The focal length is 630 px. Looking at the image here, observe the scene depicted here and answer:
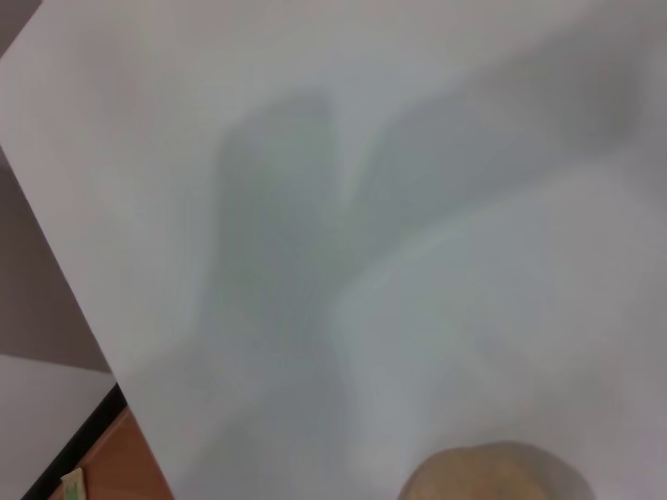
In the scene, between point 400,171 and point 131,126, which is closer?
point 400,171

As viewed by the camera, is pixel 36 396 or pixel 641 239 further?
pixel 36 396

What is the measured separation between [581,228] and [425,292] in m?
0.07

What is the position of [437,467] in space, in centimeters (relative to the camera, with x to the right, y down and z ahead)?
(3.6, 8.1, 23.7)

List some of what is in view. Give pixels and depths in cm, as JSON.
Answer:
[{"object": "egg yolk pastry", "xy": [495, 474], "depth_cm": 22.5}]

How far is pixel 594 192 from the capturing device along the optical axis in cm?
24.9

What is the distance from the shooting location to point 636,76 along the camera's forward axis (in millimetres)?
254

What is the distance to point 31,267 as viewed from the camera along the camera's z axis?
1337 millimetres

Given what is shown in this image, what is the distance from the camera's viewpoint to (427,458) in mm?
249

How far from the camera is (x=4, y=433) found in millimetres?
1272

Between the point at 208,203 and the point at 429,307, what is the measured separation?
15.1 cm

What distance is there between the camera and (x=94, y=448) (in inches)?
58.34

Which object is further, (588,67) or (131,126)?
(131,126)

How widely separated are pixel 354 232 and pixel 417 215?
0.107ft

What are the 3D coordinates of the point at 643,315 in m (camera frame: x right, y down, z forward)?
(0.108, 0.023, 0.227)

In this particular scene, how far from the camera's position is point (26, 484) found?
1374 millimetres

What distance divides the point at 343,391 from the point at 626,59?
182 millimetres

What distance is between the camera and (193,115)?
1.263 ft
